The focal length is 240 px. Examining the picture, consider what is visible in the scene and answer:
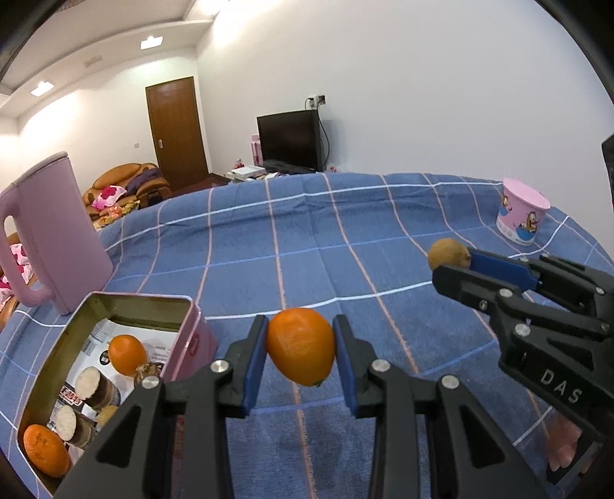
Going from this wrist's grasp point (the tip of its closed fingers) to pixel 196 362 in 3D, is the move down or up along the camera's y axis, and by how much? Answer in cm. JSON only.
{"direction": "down", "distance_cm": 3.6}

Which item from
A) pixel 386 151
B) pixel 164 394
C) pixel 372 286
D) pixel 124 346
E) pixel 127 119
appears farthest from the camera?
pixel 127 119

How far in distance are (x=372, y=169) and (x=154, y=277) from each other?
53.69 inches

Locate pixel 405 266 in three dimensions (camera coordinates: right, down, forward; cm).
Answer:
(11.8, 0.5, 24.5)

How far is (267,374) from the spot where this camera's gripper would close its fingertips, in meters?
0.059

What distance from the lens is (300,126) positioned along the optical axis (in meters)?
1.433

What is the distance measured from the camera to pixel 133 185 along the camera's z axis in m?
2.498

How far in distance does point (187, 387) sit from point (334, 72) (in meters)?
1.688

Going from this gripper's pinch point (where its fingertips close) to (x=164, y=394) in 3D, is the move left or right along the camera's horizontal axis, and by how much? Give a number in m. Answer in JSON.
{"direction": "left", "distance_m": 0.047}

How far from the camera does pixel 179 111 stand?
9.988ft

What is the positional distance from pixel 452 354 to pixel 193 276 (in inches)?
11.06

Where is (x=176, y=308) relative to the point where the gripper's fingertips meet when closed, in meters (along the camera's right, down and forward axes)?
(-0.100, 0.003, 0.038)

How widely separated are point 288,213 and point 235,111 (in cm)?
283.2

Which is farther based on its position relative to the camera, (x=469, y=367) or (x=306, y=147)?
(x=306, y=147)

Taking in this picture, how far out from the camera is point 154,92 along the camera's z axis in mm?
2577

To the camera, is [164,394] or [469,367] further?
[469,367]

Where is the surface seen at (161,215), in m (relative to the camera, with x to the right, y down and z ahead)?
(-0.218, -0.073, 0.318)

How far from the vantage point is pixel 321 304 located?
211 millimetres

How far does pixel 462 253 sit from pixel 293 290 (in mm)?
158

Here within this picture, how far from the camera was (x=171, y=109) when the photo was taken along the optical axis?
2930 millimetres

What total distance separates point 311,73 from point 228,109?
5.550 feet

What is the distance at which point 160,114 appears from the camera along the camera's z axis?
9.368 ft

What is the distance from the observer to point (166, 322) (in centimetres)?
18.4

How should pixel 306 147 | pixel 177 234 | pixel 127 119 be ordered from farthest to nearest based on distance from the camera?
pixel 127 119 → pixel 306 147 → pixel 177 234

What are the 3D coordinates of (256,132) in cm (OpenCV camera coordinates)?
(-46.5, -138.9, 220.6)

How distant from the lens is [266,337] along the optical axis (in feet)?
0.352

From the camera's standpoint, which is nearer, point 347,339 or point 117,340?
point 347,339
